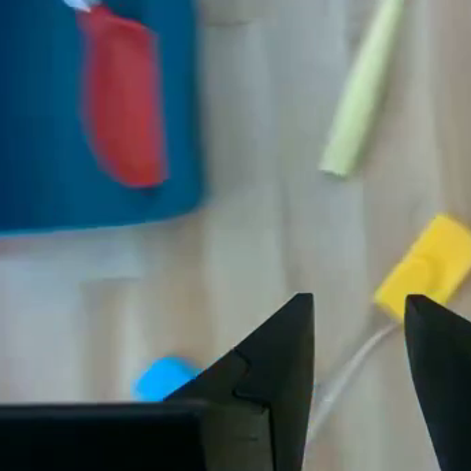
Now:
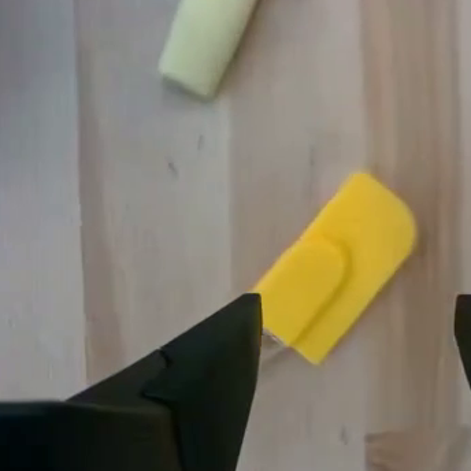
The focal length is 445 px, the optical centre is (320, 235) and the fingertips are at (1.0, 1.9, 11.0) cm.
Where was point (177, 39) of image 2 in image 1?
[329, 151]
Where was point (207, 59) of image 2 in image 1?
[346, 157]
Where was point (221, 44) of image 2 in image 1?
[354, 147]
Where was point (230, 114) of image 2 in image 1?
[363, 186]
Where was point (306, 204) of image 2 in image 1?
[409, 236]
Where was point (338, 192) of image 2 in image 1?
[427, 228]
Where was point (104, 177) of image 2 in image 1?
[293, 231]
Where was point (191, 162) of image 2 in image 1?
[340, 218]
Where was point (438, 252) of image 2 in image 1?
out of view
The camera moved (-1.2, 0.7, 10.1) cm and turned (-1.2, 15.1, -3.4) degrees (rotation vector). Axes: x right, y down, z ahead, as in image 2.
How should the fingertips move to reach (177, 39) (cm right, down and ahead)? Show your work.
In image 1: (329, 151)
Lens distortion: small
Without the rotation = (329, 151) rotated by (1.2, -15.1, 3.4) degrees = (215, 136)
Shift in y = 136 - 39 = 97 px
Pixels from centre = 136 - 235 = -99 px
Depth = (focal length × move down - pixels from centre × move ahead) / shift = (445 × 0.7 - (-99) × 10.1) / 97 = (311.5 - (-999.9)) / 97 = 1311.4 / 97 = 13.5 cm
Right of the camera = (x - centre x) × depth / focal length = (177 - 320) × 13.5 / 445 = -4.3 cm
Down from the camera = (y - centre y) × depth / focal length = (39 - 235) × 13.5 / 445 = -5.9 cm
Offset = (right, down, depth) - fingertips = (-4.3, -5.9, 13.5) - (1.0, 1.9, 11.0) = (-5.3, -7.8, 2.5) cm
Between the fingers? no
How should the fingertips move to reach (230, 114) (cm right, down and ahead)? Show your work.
In image 1: (363, 186)
Lens distortion: small
Without the rotation = (363, 186) rotated by (1.2, -15.1, 3.4) degrees = (248, 175)
Shift in y = 175 - 114 = 61 px
Pixels from centre = 175 - 235 = -60 px
Depth = (focal length × move down - pixels from centre × move ahead) / shift = (445 × 0.7 - (-60) × 10.1) / 61 = (311.5 - (-606)) / 61 = 917.5 / 61 = 15.0 cm
Right of the camera = (x - centre x) × depth / focal length = (230 - 320) × 15.0 / 445 = -3.0 cm
Down from the camera = (y - centre y) × depth / focal length = (114 - 235) × 15.0 / 445 = -4.1 cm
Offset = (right, down, depth) - fingertips = (-3.0, -4.1, 15.0) - (1.0, 1.9, 11.0) = (-4.0, -6.0, 4.0) cm
Between the fingers? no
